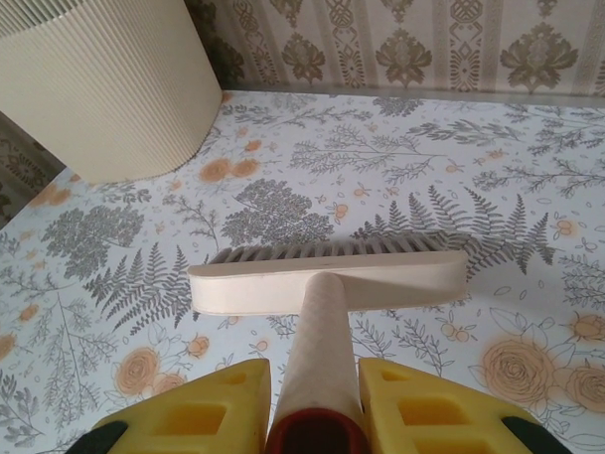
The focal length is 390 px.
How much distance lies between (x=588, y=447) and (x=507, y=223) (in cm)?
16.1

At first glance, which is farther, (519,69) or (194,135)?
(194,135)

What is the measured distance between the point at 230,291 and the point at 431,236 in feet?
0.627

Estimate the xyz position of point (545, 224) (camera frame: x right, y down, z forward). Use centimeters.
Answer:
(19.1, -0.2, 30.0)

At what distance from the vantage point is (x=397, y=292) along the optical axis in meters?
0.196

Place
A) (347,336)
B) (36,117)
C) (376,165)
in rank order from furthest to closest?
(36,117)
(376,165)
(347,336)

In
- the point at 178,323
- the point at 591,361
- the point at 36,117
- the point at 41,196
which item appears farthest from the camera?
the point at 41,196

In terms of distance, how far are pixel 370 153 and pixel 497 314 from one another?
0.679ft

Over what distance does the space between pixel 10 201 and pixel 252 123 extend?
410 millimetres

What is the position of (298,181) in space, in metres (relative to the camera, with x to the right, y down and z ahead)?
(-0.004, -0.049, 0.414)

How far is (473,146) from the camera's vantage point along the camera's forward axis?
0.371m

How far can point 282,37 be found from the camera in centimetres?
51.8

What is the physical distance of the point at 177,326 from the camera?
34.5 centimetres

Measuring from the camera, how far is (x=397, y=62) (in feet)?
1.526

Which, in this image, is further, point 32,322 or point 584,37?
point 32,322

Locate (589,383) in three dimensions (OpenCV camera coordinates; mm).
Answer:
(173, 95, 228)

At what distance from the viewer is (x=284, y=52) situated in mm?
537

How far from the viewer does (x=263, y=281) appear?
0.653 ft

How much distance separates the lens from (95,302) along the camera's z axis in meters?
0.393

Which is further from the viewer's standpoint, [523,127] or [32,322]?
[32,322]

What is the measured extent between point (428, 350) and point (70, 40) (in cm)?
40.3

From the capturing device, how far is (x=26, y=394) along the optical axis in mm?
348

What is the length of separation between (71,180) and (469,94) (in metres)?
0.543
